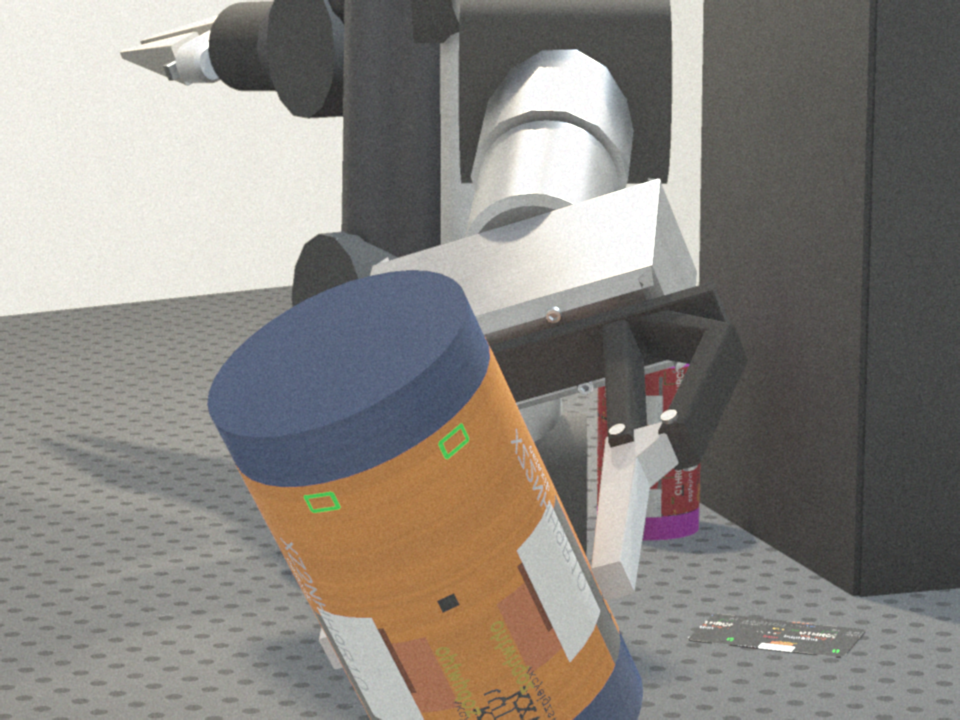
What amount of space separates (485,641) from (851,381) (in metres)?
0.843

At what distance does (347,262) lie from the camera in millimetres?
1457

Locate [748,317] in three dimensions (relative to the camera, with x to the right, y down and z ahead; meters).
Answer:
(0.166, -0.026, 1.571)

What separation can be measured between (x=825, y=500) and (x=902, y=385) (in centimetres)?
9.0

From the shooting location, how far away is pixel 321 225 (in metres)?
4.121

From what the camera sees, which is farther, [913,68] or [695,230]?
[695,230]

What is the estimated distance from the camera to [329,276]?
1.476m

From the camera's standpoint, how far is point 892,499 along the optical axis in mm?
1442

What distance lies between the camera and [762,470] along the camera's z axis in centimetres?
156.3

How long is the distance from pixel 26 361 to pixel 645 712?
1034mm

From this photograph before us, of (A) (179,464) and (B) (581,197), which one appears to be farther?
(A) (179,464)

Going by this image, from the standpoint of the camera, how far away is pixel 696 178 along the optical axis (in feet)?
14.885

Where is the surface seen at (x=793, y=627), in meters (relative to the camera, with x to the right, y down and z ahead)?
(0.171, 0.146, 1.386)

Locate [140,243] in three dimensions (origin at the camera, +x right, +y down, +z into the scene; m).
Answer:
(-0.528, -0.181, 3.945)

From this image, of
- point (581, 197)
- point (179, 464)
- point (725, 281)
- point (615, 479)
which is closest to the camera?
point (615, 479)

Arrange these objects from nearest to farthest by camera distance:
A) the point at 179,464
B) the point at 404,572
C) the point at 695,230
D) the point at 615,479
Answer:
the point at 404,572
the point at 615,479
the point at 179,464
the point at 695,230

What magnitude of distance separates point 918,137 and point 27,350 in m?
1.028

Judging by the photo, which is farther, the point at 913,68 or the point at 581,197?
the point at 913,68

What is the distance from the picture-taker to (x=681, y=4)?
4.457 m

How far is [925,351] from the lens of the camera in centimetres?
143.1

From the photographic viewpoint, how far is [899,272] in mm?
1418

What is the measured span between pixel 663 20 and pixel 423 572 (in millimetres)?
344

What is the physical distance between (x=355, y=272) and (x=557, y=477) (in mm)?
384
